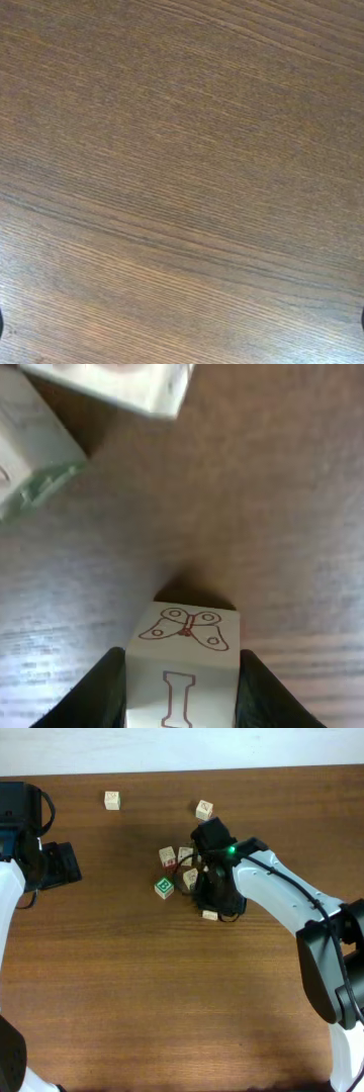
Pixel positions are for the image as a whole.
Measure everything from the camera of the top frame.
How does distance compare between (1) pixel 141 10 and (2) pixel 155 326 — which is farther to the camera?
(2) pixel 155 326

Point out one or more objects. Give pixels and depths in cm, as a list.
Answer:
- worktop (160, 141): 26.3 cm

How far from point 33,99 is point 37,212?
0.08m

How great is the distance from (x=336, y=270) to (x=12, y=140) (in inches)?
9.96

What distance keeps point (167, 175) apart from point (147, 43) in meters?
0.09

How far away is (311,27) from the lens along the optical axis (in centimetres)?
24.9

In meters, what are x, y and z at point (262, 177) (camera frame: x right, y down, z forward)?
(0.057, -0.003, 0.261)

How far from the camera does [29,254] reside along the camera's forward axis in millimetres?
277

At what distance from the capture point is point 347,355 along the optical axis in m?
0.27

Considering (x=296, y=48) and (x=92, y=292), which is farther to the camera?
(x=92, y=292)

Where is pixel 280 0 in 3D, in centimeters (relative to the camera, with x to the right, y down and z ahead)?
(6.8, -12.4, 24.8)

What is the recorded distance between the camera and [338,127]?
254mm

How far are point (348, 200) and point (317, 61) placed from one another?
0.10 meters

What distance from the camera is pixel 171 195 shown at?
26.6cm

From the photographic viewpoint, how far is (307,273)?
26.6cm

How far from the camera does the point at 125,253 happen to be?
27.3cm

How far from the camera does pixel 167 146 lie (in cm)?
26.3
